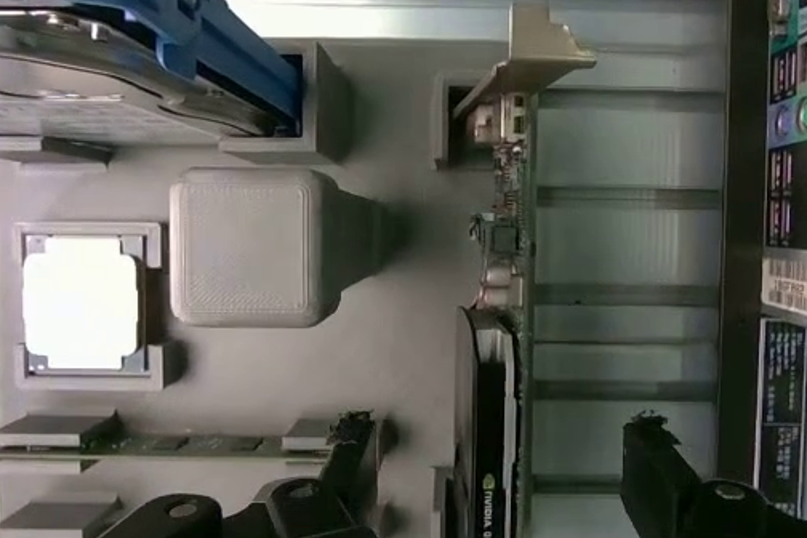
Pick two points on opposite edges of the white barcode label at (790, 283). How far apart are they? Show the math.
Real size ≈ 1.8 cm
Endpoints: (790, 260), (790, 309)
Size in the image = 309 - 260 = 49 px
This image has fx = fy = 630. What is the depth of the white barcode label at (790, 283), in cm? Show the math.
Depth = focal length · real size / size in the image = 630 · 1.8 / 49 = 23.1 cm
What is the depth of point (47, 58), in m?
0.116
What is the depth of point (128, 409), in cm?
25.4
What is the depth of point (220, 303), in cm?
11.2
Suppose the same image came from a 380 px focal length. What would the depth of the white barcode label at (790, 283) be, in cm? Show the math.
Depth = focal length · real size / size in the image = 380 · 1.8 / 49 = 14.0 cm
